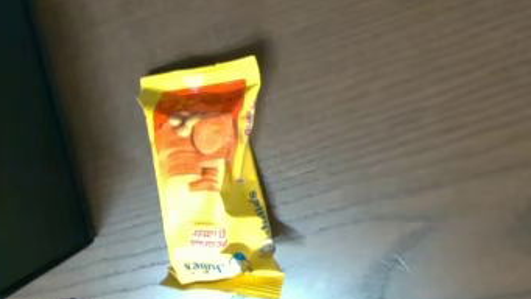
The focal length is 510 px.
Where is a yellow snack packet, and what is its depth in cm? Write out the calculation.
Pixel: (198, 100)
Edge pixels: (197, 69), (223, 290)
Size in pixels = sqrt((223 - 197)**2 + (290 - 69)**2) = 223 px
True size ~ 11.2 cm
Distance = focal length * true size / size in pixels = 510 * 11.2 / 223 = 25.6 cm
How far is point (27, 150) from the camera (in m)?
0.239
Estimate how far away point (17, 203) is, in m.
0.224
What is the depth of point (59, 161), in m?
0.263
